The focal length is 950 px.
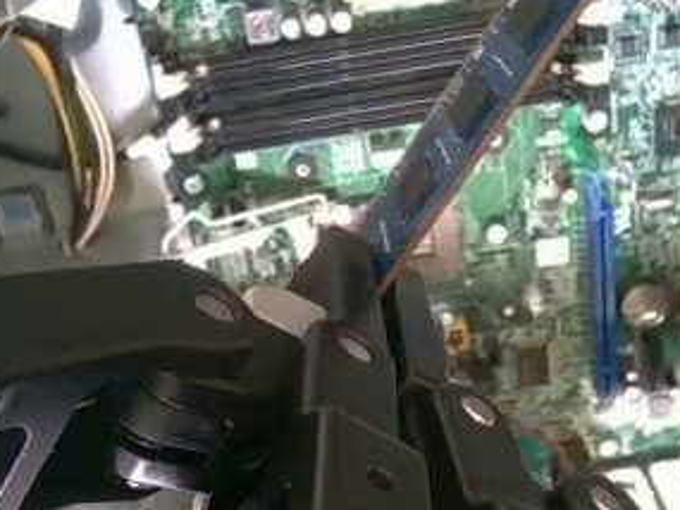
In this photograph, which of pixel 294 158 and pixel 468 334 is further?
pixel 468 334

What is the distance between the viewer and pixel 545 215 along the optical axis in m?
0.383

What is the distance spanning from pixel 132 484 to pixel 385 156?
0.908 ft

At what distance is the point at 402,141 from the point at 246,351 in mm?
270

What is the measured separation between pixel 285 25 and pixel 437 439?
0.251 metres

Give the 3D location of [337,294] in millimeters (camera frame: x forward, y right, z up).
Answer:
(136, 0, -6)

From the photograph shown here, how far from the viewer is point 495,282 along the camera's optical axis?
39.5 cm

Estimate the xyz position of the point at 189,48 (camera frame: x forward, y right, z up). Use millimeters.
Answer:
(353, -55, 76)

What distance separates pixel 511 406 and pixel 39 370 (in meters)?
0.356

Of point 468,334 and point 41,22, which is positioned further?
point 468,334

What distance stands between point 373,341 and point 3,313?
51mm

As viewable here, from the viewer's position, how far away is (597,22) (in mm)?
332

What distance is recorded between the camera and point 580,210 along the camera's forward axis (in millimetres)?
382

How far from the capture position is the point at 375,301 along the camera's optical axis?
0.140 metres

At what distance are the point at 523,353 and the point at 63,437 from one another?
0.328m

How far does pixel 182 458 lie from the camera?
0.350 feet

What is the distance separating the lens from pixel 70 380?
0.090 m

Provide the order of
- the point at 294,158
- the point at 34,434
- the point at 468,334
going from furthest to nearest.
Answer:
the point at 468,334 → the point at 294,158 → the point at 34,434

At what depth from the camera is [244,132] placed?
1.185ft

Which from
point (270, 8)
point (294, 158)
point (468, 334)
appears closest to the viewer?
point (270, 8)

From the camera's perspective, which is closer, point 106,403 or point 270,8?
point 106,403

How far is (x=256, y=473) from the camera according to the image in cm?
11.0

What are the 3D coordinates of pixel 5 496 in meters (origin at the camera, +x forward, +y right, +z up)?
(0.089, -0.032, -0.023)
